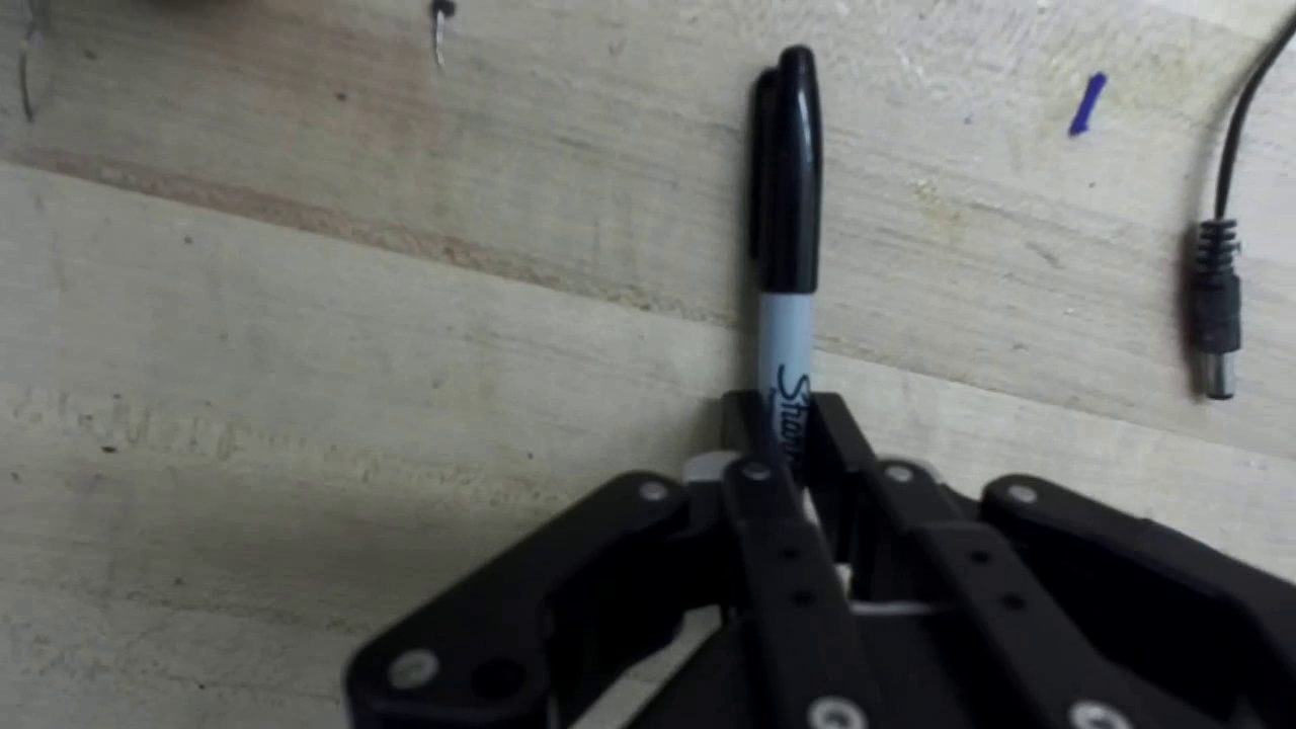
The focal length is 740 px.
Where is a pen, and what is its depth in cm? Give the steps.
Pixel: (785, 125)
Endpoints: (753, 259), (817, 261)
Size in the image = √((817 - 753)² + (261 - 259)²) = 64 px
Real size ≈ 1.4 cm
Distance = focal length · real size / size in the image = 740 · 1.4 / 64 = 16.2 cm
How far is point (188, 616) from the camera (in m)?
0.173
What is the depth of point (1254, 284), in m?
0.183
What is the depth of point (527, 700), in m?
0.085
